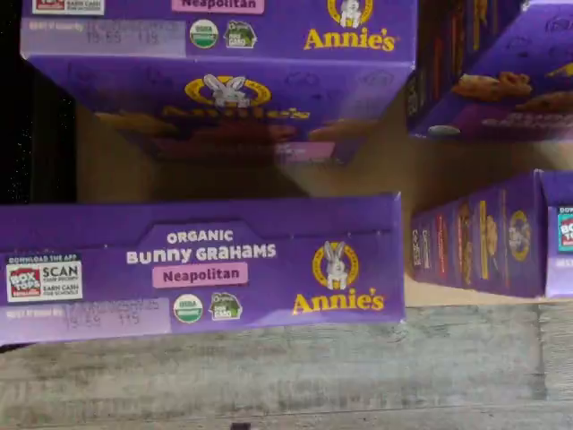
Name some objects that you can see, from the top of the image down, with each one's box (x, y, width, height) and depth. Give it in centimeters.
- purple cracker box: [21, 0, 396, 162]; 20.4 cm
- purple cracker box: [406, 0, 167, 141]; 25.5 cm
- brown cardboard box: [77, 98, 496, 208]; 38.8 cm
- purple cracker box: [412, 170, 161, 127]; 20.6 cm
- purple cracker box: [0, 194, 405, 151]; 17.9 cm

